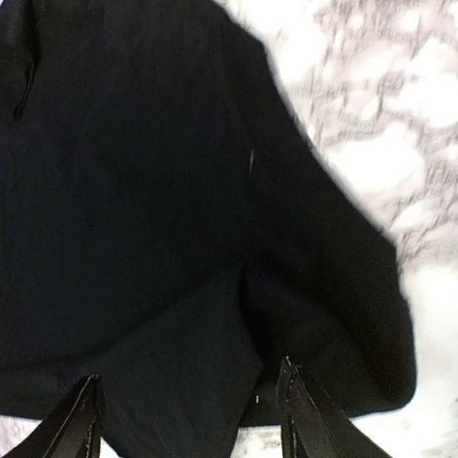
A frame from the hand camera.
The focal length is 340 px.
[INFO] end effector approach distance the black garment at x=144, y=230: 127 mm.
[INFO] the black garment at x=144, y=230 offset left or right of the fingertips: Left 23 mm.
